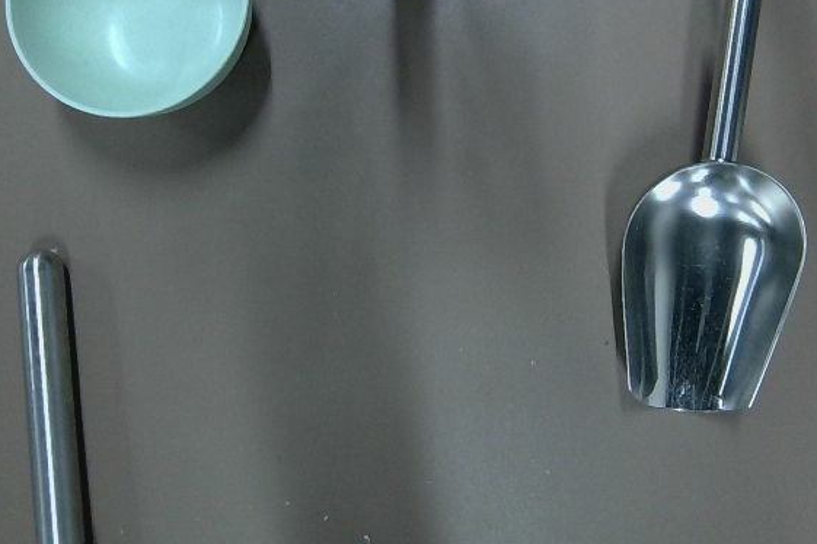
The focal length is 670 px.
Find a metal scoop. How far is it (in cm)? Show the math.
Location: (715, 239)
Endpoints: (660, 182), (804, 230)
Span in pixels = √((804 - 660)² + (230 - 182)²) = 152 px
Real span ≈ 7.9 cm
Distance from the camera = focal length · real span / span in pixels = 670 · 7.9 / 152 = 34.8 cm
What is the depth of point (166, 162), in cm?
41.3
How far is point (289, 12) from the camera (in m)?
0.417
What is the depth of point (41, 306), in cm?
39.2
